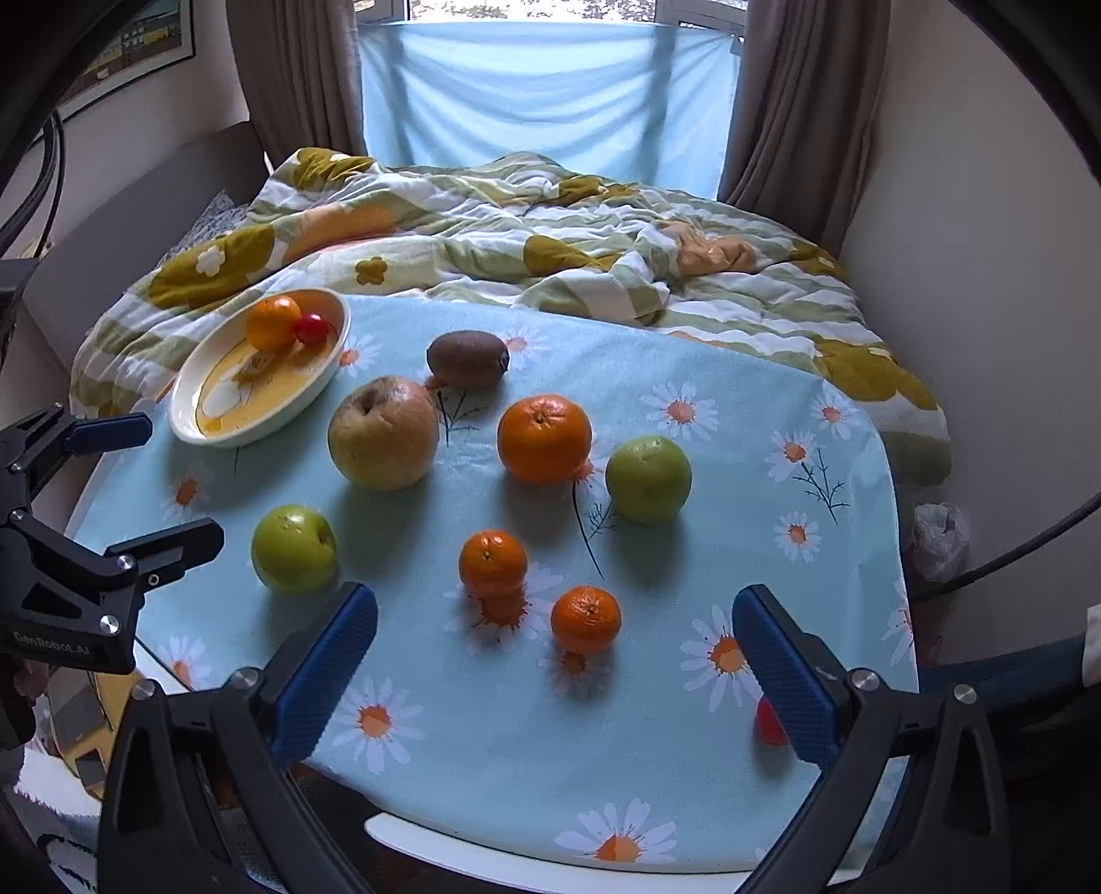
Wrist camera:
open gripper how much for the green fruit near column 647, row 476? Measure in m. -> 0.049 metres
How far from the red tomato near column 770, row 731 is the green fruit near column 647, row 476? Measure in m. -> 0.162 metres
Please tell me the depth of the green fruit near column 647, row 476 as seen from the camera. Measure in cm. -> 22.9 centimetres
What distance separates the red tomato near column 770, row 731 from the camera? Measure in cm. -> 17.3 centimetres
